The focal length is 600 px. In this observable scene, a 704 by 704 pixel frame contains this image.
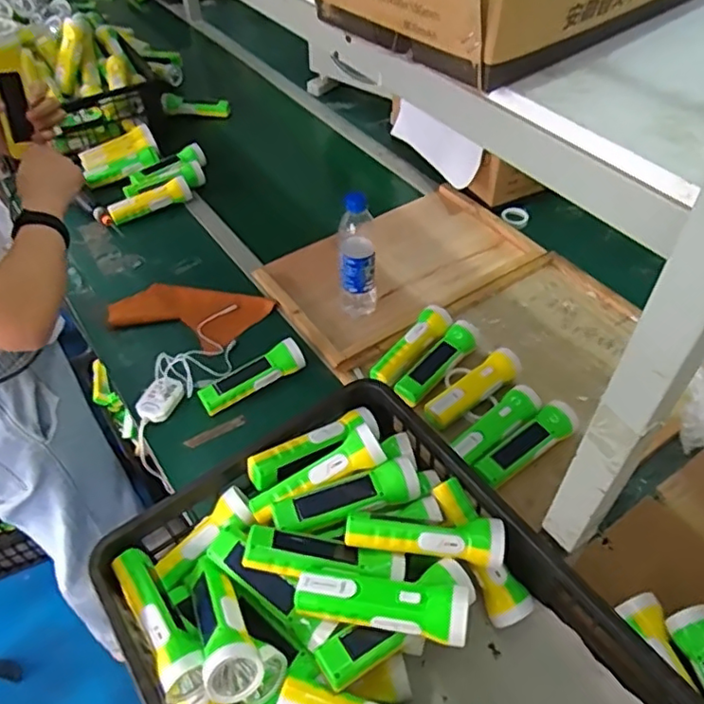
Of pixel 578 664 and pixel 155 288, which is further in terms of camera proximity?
pixel 155 288

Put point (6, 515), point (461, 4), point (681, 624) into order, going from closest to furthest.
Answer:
1. point (461, 4)
2. point (681, 624)
3. point (6, 515)

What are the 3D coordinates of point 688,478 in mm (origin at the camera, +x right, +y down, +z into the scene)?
(454, 171, 796)

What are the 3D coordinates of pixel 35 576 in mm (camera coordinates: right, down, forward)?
(-803, 571, 1562)

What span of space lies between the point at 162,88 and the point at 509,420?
46.83 inches

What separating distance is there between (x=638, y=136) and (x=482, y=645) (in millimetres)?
554

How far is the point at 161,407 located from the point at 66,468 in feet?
0.524

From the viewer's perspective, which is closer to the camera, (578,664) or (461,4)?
(461,4)

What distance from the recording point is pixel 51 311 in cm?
66.6

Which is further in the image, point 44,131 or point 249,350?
point 249,350

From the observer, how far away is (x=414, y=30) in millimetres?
467

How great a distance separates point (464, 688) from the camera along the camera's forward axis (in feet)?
2.196

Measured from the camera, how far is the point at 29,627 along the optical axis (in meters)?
1.469

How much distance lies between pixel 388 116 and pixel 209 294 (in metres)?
0.724

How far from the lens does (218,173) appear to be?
169.2cm

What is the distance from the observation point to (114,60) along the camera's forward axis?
4.878ft

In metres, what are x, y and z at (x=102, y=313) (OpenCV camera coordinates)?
(-0.454, -0.071, 1.121)

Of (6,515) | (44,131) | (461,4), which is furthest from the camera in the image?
(6,515)

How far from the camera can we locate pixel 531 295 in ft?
3.536

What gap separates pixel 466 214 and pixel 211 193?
79.8cm

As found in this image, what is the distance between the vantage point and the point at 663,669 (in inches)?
21.13

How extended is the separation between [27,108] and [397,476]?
2.168 feet

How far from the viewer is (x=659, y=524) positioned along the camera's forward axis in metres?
0.770
